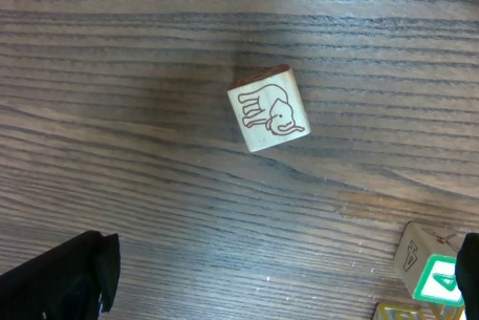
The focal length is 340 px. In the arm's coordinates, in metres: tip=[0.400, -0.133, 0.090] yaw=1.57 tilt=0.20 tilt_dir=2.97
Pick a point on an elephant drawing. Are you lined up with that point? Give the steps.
Elephant drawing: pixel (275, 116)
Where the gripper would land: (267, 149)
Error right in the image ≈ 0.003 m
Error up in the image ≈ 0.025 m
Image right, in the arm's axes = (cos(yaw), sin(yaw)) = (cos(1.57), sin(1.57)) = (0.001, 1.000)
Image up, in the arm's axes = (-sin(yaw), cos(yaw)) = (-1.000, 0.001)
Move = error right · image right + error up · image up = 0.003 · (0.001, 1.000) + 0.025 · (-1.000, 0.001) = (-0.025, 0.003) m
Goal = tip + move = (0.400, -0.133) + (-0.025, 0.003) = (0.375, -0.130) m
Length of the move = √((-0.025)² + 0.003²) = 0.025 m
Lined up (within 0.02 m)? 0.025 ≥ 0.02, so no
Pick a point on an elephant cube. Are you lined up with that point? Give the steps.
Elephant cube: pixel (265, 99)
Where the gripper would land: (267, 149)
Error right in the image ≈ -0.002 m
Error up in the image ≈ 0.033 m
Image right, in the arm's axes = (cos(yaw), sin(yaw)) = (cos(1.57), sin(1.57)) = (0.001, 1.000)
Image up, in the arm's axes = (-sin(yaw), cos(yaw)) = (-1.000, 0.001)
Move = error right · image right + error up · image up = -0.002 · (0.001, 1.000) + 0.033 · (-1.000, 0.001) = (-0.033, -0.002) m
Goal = tip + move = (0.400, -0.133) + (-0.033, -0.002) = (0.367, -0.135) m
Length of the move = √((-0.033)² + (-0.002)²) = 0.033 m
Lined up (within 0.02 m)? 0.033 ≥ 0.02, so no
